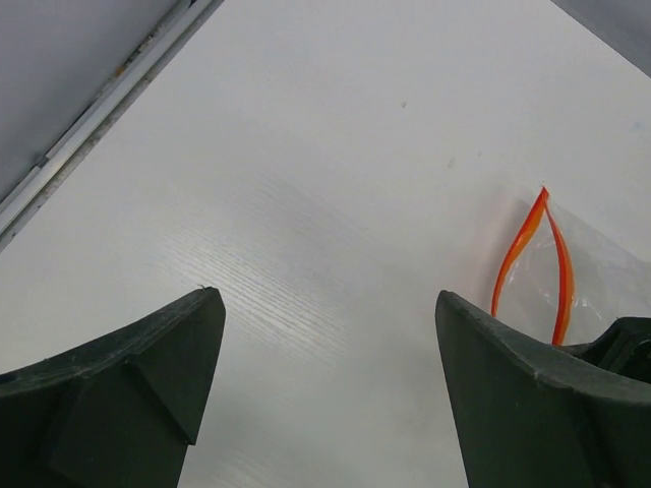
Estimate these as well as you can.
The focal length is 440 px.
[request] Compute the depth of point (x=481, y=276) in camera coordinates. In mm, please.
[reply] Roughly 416 millimeters.
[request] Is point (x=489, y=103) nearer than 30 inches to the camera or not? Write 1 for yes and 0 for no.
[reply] 1
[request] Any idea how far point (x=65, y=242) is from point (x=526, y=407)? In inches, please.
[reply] Somewhere around 14.0 inches.
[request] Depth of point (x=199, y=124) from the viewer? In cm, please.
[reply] The camera is 38.7 centimeters from point (x=199, y=124).
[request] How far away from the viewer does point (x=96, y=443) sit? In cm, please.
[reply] Point (x=96, y=443) sits about 7.8 centimeters away.
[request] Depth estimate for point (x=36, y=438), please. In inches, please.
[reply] About 2.5 inches.
